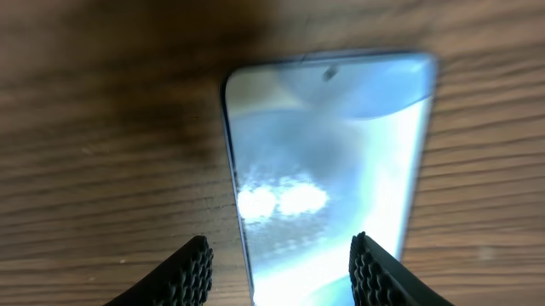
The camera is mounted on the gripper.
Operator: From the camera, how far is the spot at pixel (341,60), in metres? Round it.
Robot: 0.10
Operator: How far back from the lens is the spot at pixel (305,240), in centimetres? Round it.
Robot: 13
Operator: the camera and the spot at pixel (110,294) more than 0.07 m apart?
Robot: yes
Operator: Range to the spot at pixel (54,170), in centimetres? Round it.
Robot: 11
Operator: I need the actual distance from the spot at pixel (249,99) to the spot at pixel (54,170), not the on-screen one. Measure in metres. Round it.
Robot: 0.08
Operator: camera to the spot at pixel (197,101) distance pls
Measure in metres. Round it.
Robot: 0.10
